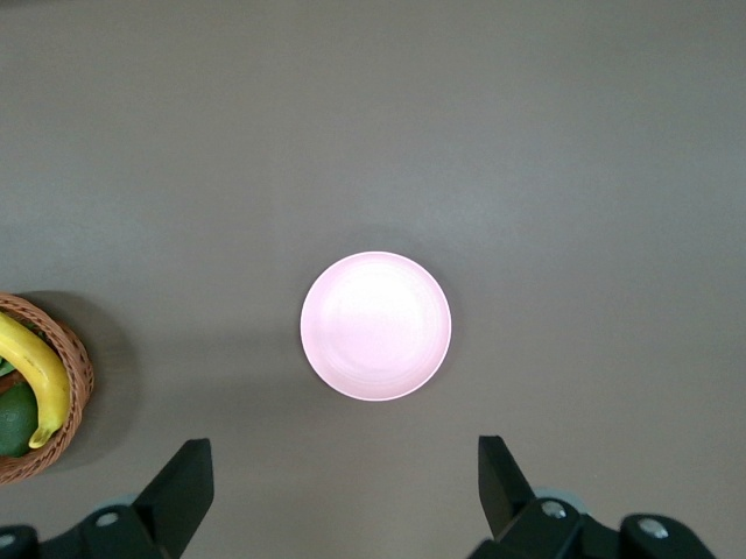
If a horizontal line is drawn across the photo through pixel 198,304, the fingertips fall below it.
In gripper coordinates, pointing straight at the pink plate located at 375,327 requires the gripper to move down.
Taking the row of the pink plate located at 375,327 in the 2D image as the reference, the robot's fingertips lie below it.
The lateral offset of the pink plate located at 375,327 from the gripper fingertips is 0.6 inches right.
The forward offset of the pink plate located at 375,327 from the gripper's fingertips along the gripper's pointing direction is 17.3 inches.
